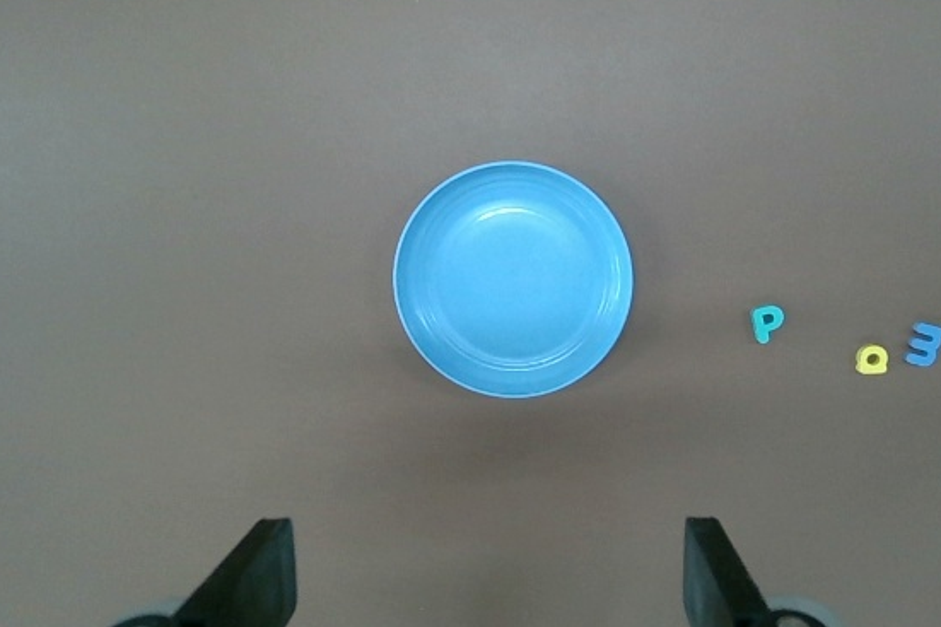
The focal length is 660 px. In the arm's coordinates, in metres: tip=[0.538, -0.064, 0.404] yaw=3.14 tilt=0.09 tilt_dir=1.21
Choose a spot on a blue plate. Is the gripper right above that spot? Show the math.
Blue plate: pixel (514, 274)
Spot straight below the gripper: (536, 272)
Gap right in the picture ~ -0.018 m
Gap up in the picture ~ -0.001 m
Picture right, in the arm's axes = (cos(yaw), sin(yaw)) = (cos(3.14), sin(3.14)) = (-1.000, 0.002)
Picture up, in the arm's axes = (-sin(yaw), cos(yaw)) = (-0.002, -1.000)
Move = gap right * picture right + gap up * picture up = -0.018 * (-1.000, 0.002) + (-0.001) * (-0.002, -1.000) = (0.018, 0.001) m
Target = tip + move = (0.538, -0.064) + (0.018, 0.001) = (0.556, -0.063) m
Distance to move = sqrt(0.018**2 + 0.001**2) = 0.018 m
Lined up (within 0.02 m)? 0.018 < 0.02, so yes
